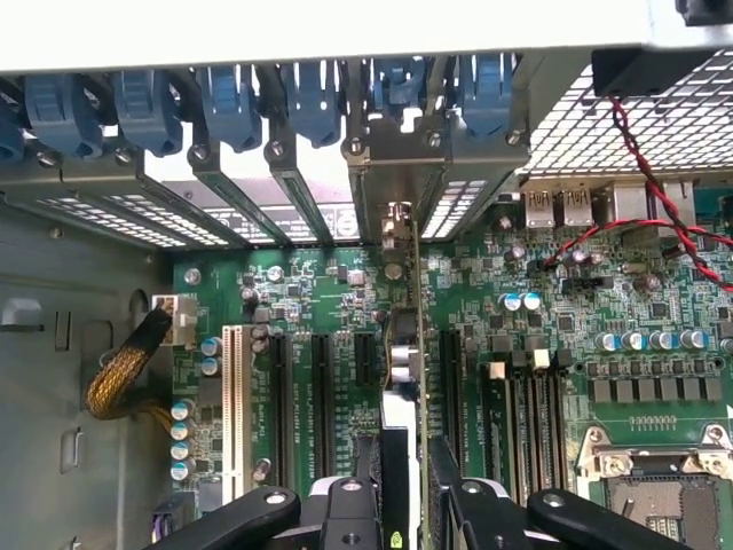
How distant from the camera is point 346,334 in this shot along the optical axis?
0.221 m

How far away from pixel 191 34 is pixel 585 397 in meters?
0.217

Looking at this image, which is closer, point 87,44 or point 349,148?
point 87,44

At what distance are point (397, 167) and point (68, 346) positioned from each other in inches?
5.25

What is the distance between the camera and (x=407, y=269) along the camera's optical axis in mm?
224

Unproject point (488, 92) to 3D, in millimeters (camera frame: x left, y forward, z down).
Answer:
(-28, 103, -43)

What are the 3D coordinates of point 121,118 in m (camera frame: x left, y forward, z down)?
(0.057, 0.105, -0.038)

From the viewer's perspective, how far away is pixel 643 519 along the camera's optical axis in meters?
0.207

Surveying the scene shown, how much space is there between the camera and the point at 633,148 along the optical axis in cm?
11.1

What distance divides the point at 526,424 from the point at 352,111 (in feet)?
0.548

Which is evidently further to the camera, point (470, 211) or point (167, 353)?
point (167, 353)

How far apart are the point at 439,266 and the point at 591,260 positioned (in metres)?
0.073

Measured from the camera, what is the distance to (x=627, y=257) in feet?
0.727

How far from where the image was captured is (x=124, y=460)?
0.191 m

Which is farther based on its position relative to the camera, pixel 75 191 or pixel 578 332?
pixel 578 332

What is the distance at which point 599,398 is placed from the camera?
211 mm

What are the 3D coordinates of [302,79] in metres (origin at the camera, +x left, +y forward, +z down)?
(0.014, 0.103, -0.046)

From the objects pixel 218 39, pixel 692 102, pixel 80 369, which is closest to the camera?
pixel 218 39

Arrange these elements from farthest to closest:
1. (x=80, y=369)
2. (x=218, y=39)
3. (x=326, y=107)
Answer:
1. (x=80, y=369)
2. (x=326, y=107)
3. (x=218, y=39)

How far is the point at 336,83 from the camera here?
0.354 feet

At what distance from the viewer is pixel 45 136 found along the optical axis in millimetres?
107

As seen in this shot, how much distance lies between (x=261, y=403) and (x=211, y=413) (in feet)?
0.080
